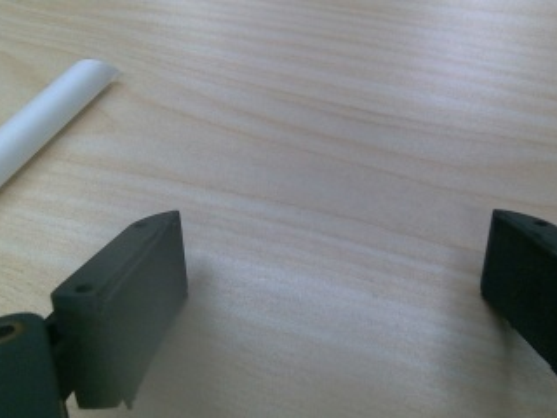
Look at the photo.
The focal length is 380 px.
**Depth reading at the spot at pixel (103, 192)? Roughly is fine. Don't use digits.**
one hundred twenty-one millimetres

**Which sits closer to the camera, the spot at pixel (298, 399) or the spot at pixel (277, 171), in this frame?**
the spot at pixel (298, 399)

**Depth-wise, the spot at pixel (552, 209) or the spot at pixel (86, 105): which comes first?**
the spot at pixel (552, 209)

